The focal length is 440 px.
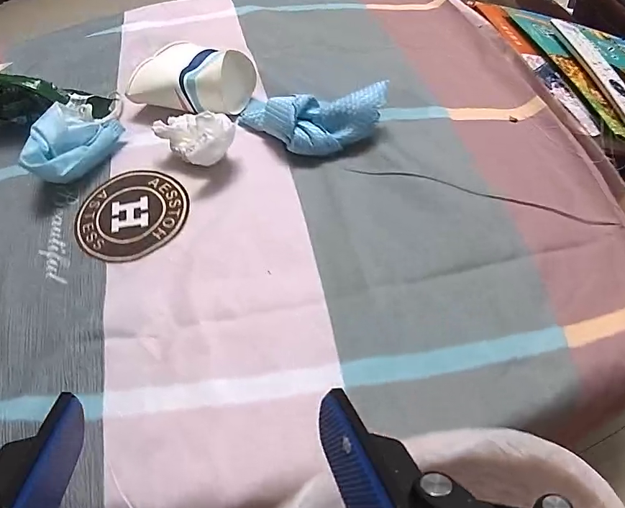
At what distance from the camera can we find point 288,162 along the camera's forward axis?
317 mm

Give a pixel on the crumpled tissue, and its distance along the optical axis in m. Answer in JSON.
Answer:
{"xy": [198, 137], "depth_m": 0.291}

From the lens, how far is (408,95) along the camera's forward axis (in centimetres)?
37.3

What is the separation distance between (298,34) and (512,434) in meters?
0.40

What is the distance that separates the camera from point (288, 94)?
1.187 ft

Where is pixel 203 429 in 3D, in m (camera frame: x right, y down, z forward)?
(-0.054, 0.091, 0.211)

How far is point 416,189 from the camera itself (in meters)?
0.31

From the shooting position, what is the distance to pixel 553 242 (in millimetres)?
295

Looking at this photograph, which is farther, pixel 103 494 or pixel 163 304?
pixel 163 304

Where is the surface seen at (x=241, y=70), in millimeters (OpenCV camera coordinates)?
(-50, -144, 324)

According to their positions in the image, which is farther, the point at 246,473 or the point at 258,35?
the point at 258,35

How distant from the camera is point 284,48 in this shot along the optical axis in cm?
40.6

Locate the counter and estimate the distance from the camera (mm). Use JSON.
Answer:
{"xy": [212, 309], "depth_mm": 249}

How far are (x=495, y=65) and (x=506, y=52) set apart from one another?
0.090 ft

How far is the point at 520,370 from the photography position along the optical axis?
0.24 metres

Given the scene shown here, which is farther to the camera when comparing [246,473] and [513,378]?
[513,378]

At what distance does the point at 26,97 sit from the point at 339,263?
293 mm

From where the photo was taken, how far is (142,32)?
42.6cm

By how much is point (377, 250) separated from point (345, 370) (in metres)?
0.08
